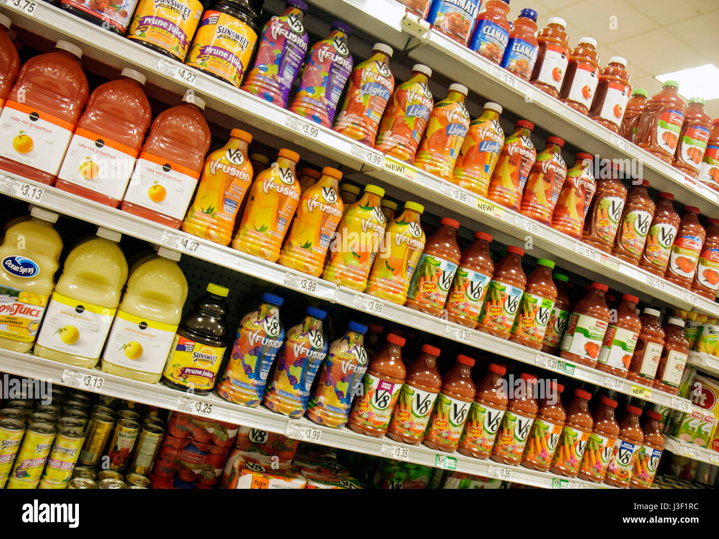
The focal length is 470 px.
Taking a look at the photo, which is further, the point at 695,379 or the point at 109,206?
the point at 695,379

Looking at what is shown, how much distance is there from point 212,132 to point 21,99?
0.69 m

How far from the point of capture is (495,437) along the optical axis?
7.19 feet

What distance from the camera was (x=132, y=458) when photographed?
5.93 feet

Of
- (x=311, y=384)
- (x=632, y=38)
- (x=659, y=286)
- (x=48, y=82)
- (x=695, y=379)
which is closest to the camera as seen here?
(x=48, y=82)

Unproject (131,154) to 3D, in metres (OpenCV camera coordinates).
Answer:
(-0.74, -0.37, 1.52)

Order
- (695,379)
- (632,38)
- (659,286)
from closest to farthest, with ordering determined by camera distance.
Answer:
(659,286)
(695,379)
(632,38)

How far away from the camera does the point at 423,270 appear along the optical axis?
6.46ft

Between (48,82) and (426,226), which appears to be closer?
(48,82)

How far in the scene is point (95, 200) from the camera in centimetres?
149

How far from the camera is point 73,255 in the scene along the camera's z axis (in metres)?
1.52

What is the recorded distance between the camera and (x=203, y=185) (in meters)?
1.63

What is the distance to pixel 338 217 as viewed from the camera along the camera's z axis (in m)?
1.82

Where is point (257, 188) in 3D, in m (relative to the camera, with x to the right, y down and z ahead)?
(-0.37, -0.30, 1.70)

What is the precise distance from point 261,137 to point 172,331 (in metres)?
0.91

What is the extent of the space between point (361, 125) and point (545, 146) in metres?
1.07

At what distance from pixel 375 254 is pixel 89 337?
3.48 feet

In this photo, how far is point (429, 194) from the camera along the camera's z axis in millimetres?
2095

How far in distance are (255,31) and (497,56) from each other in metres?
1.01

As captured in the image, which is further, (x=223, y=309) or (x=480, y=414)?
(x=480, y=414)

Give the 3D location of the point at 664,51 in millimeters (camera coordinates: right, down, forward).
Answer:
(2533, -1813, 3864)

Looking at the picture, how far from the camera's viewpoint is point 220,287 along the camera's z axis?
1.72m

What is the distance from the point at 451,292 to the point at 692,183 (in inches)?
59.6
